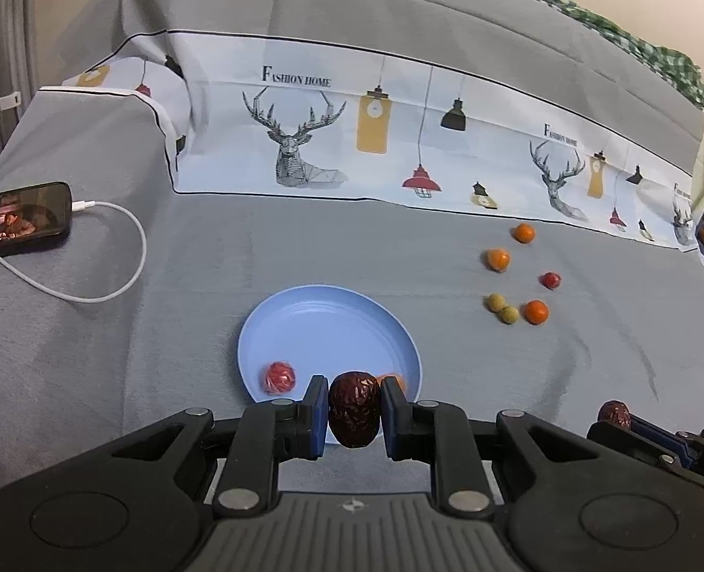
light blue plate (x, y)	(x=326, y=323)
lens-to-small red wrapped fruit distance	15 in
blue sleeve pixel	no blue sleeve in this image
